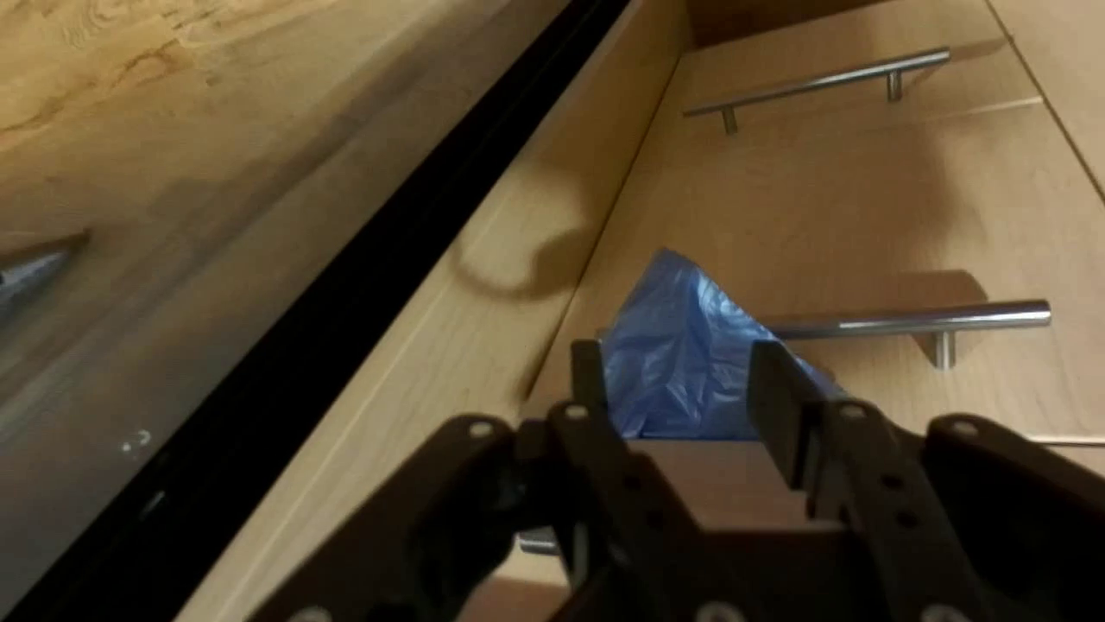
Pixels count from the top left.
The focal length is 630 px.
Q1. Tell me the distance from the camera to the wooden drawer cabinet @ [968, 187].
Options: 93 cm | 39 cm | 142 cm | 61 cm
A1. 39 cm

